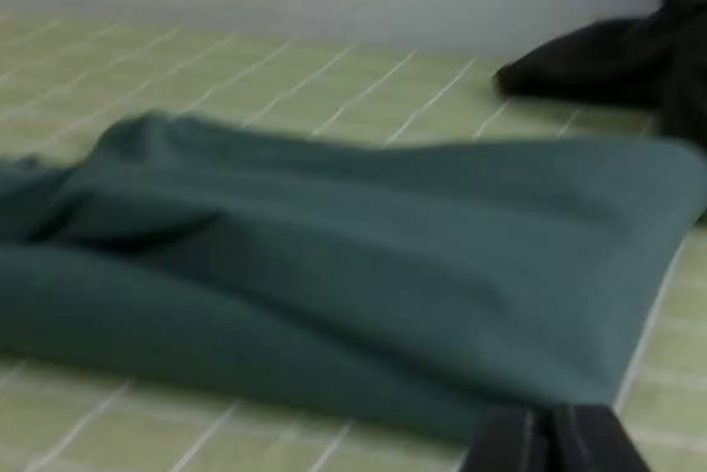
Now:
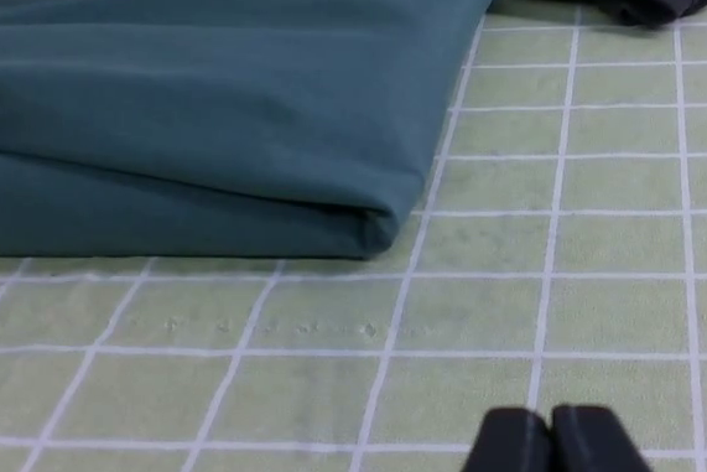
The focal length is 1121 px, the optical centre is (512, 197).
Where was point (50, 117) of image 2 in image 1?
[286, 274]
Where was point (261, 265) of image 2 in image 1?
[447, 452]
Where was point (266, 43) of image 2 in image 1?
[486, 231]
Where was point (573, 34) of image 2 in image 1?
out of view
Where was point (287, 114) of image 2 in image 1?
[497, 309]
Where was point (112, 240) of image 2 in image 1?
[316, 397]
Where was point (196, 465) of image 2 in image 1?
out of view
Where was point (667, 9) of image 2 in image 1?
out of view
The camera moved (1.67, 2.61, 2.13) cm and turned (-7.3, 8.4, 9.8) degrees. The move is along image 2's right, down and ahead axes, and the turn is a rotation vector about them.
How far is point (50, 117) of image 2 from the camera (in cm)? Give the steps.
In image 1: (286, 274)
Lens distortion: small
With the camera's turn undone = (286, 274) rotated by (7.3, -8.4, -9.8) degrees = (115, 185)
Disparity in y = 185 - 117 = 68 px
Pixels from centre = 185 - 197 = -12 px
Depth = (focal length * move down - pixels from centre * move ahead) / disparity = (1121 * 2.61 - (-12) * 2.13) / 68 = (2925.81 - (-25.56)) / 68 = 2951.37 / 68 = 43.4 cm
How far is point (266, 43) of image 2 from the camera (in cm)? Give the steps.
In image 1: (486, 231)
Lens distortion: small
With the camera's turn undone = (486, 231) rotated by (7.3, -8.4, -9.8) degrees = (314, 106)
Disparity in y = 106 - 43 = 63 px
Pixels from centre = 106 - 197 = -91 px
Depth = (focal length * move down - pixels from centre * move ahead) / disparity = (1121 * 2.61 - (-91) * 2.13) / 63 = (2925.81 - (-193.83)) / 63 = 3119.64 / 63 = 49.5 cm
